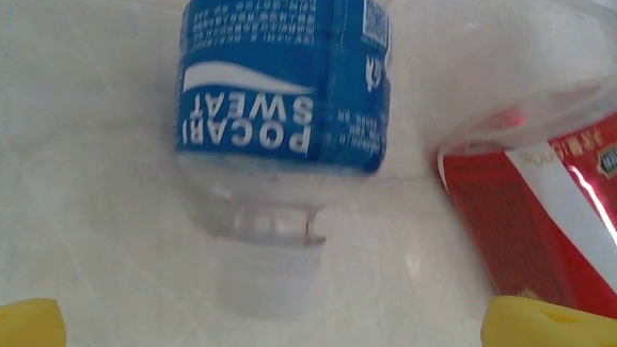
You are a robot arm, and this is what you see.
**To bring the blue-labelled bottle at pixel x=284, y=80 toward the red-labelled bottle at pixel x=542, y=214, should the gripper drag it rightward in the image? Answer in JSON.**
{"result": "yes"}

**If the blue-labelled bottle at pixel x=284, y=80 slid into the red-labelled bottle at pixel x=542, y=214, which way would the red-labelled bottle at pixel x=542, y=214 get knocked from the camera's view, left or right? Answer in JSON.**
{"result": "right"}

